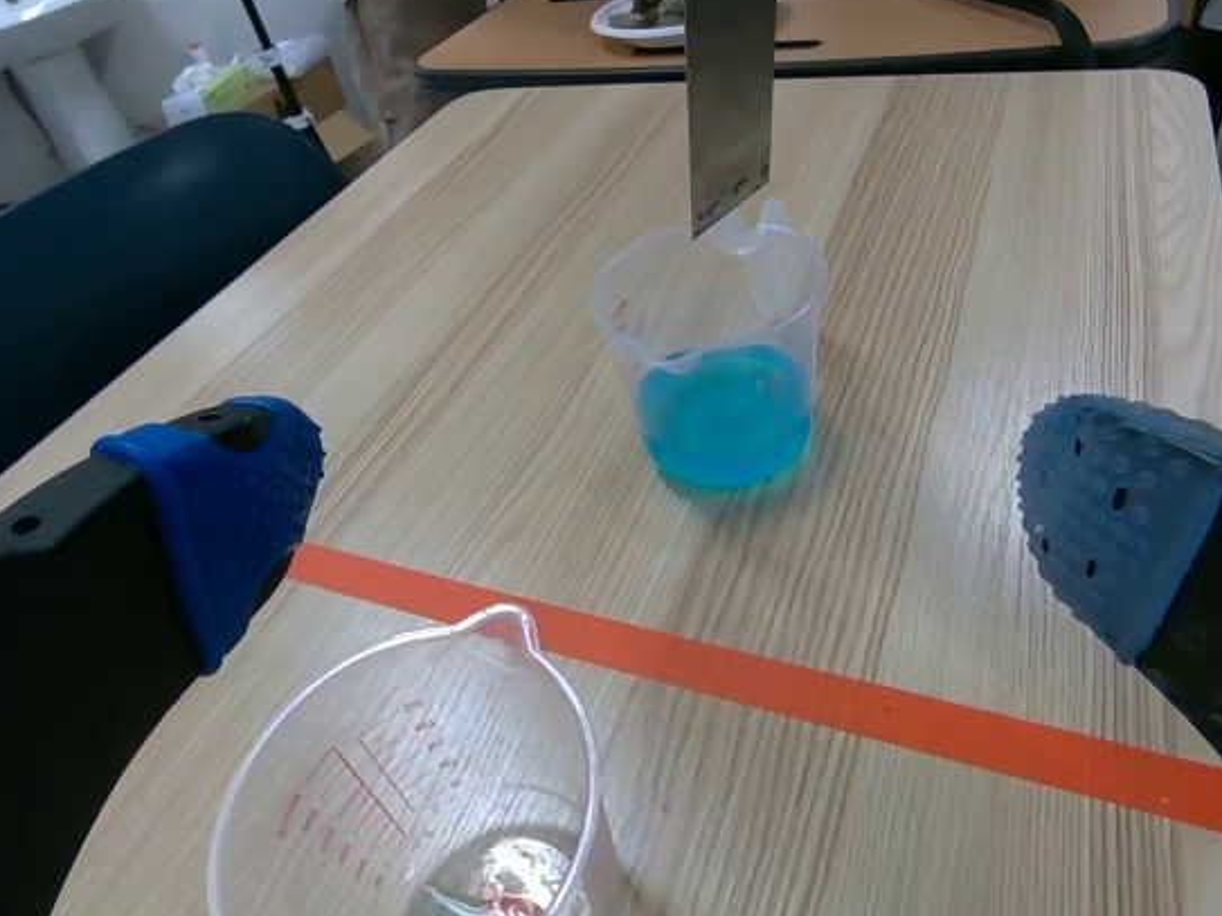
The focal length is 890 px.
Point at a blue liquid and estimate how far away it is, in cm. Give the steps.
Pixel: (725, 424)
Edge pixels: (646, 439), (808, 398)
Size in pixels = sqrt((808 - 646)^2 + (439 - 398)^2) = 167 px
True size ≈ 6.8 cm
Distance from the camera = focal length * true size / size in pixels = 890 * 6.8 / 167 = 36.2 cm
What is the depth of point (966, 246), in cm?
48.4
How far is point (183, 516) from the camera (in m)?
0.086
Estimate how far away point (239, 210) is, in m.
0.683
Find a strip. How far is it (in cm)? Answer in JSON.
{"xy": [1187, 791], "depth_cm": 25.2}
